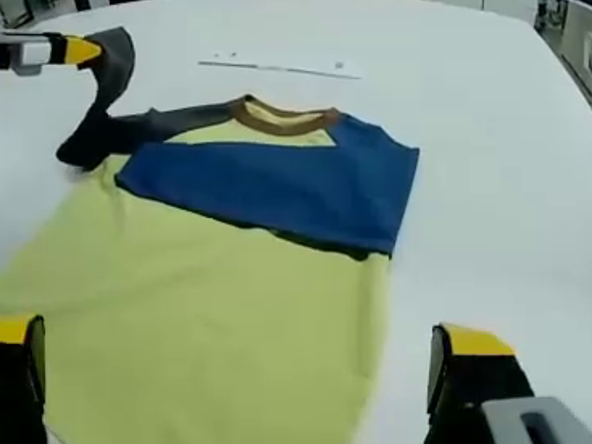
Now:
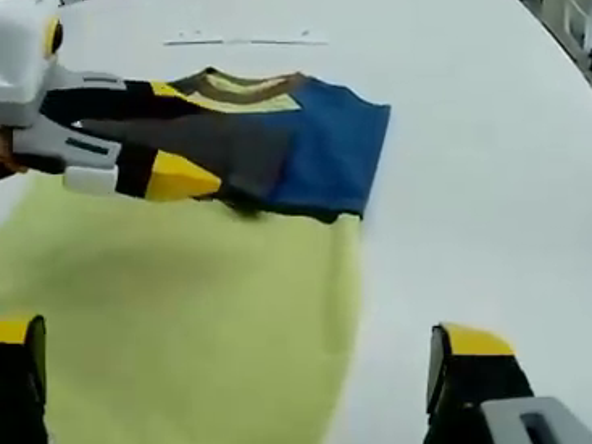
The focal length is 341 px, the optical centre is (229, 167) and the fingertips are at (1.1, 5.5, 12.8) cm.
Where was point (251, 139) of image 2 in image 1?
[287, 173]
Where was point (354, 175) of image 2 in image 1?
[384, 216]
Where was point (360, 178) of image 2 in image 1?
[390, 219]
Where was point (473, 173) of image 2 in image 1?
[491, 217]
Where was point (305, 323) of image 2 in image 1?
[333, 350]
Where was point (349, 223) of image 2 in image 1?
[379, 262]
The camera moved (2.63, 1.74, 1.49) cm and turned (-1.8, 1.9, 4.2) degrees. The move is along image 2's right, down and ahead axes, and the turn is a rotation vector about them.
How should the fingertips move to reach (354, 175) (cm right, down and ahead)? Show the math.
In image 1: (384, 216)
Lens distortion: too large to triangulate
Estimated depth ≈ 26.1 cm
Right of the camera ≈ 10.0 cm
Down from the camera ≈ 0.6 cm
Offset = (right, down, depth) - fingertips = (10.0, 0.6, 26.1) - (1.1, 5.5, 12.8) = (8.9, -4.9, 13.3) cm
Is that point where the fingertips would close? no
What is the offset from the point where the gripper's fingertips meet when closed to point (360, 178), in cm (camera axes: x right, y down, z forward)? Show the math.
In image 1: (390, 219)
Lens distortion: too large to triangulate
Estimated depth ≈ 25.7 cm
Right of the camera ≈ 10.4 cm
Down from the camera ≈ 0.9 cm
Offset = (right, down, depth) - fingertips = (10.4, 0.9, 25.7) - (1.1, 5.5, 12.8) = (9.3, -4.6, 12.9) cm
Is that point where the fingertips would close? no
